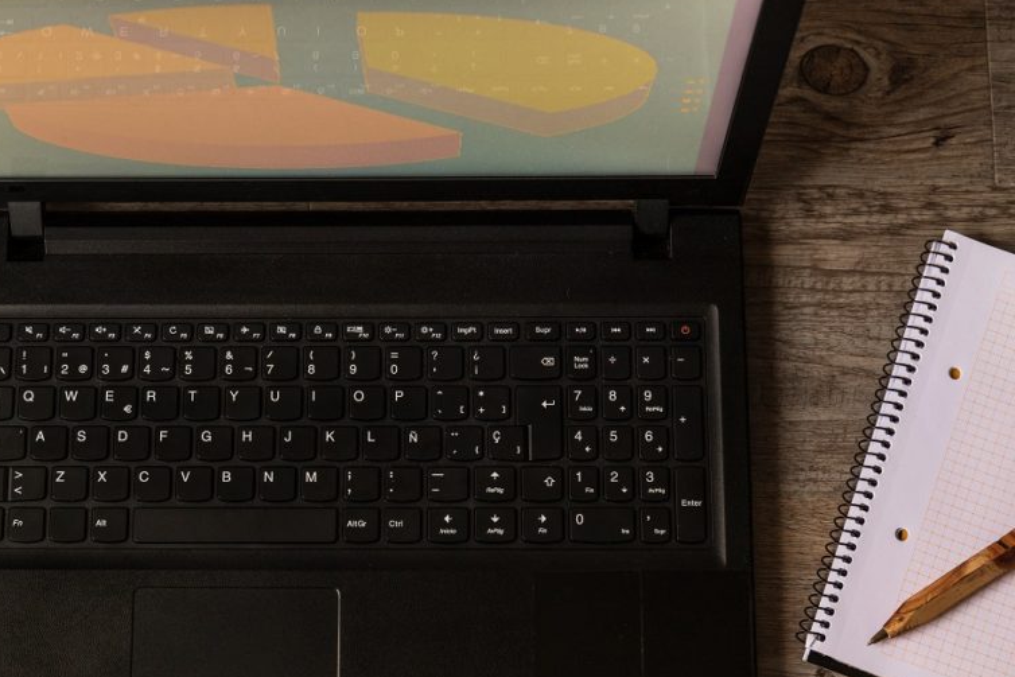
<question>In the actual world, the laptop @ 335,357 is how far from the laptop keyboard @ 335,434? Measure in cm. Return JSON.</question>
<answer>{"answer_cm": 3.7}</answer>
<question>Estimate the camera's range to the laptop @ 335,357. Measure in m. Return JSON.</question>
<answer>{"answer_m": 0.848}</answer>
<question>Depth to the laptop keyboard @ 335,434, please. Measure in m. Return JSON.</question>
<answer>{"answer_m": 0.840}</answer>
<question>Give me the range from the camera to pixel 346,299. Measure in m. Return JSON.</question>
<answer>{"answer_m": 0.857}</answer>
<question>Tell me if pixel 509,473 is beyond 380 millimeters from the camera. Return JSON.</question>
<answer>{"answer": true}</answer>
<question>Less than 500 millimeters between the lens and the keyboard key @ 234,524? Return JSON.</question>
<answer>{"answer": false}</answer>
